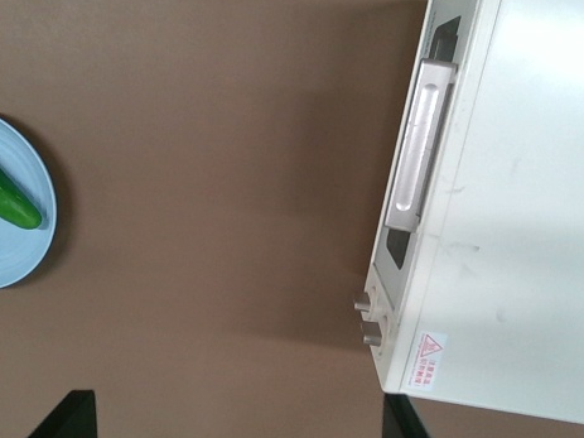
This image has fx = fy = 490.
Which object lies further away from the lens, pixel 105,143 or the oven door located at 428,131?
pixel 105,143
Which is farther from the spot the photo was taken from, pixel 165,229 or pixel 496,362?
pixel 165,229
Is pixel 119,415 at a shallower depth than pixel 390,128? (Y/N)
N
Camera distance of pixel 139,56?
about 54.3 cm
